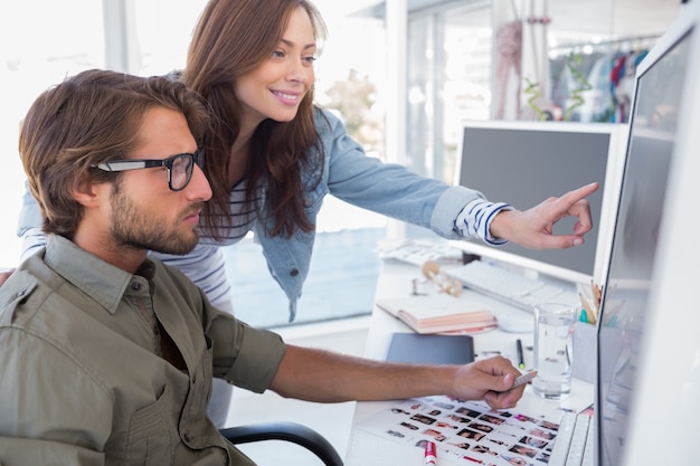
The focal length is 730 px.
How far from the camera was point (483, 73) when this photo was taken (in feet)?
12.1

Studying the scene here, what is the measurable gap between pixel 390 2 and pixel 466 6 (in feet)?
1.72

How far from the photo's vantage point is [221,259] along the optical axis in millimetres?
1923

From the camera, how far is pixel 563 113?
3.18 meters

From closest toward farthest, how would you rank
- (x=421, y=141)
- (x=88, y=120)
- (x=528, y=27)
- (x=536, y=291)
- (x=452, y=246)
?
(x=88, y=120) < (x=536, y=291) < (x=452, y=246) < (x=528, y=27) < (x=421, y=141)

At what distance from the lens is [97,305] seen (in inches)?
40.7

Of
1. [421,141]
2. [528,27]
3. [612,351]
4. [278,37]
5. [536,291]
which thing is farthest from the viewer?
[421,141]

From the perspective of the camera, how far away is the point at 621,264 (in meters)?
0.86

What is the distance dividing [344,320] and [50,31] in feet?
6.01

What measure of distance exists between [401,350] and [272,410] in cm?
159

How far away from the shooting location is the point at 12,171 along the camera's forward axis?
282 cm

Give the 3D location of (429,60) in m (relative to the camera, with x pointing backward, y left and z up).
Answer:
(-4.08, -0.45, 0.97)

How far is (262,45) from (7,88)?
1709 mm

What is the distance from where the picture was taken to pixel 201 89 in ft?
4.92

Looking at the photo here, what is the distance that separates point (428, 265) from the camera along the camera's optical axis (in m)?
2.20

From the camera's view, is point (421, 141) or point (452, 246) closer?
point (452, 246)

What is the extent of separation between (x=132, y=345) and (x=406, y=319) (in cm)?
87

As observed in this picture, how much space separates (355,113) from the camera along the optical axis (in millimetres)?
3834

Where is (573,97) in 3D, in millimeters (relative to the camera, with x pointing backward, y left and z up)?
(-3035, -930, 564)

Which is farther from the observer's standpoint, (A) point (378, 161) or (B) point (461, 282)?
(B) point (461, 282)

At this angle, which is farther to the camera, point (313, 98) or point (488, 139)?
point (488, 139)

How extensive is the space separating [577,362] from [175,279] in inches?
30.8

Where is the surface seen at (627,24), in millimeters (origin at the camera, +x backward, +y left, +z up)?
(-3541, -1352, 1017)
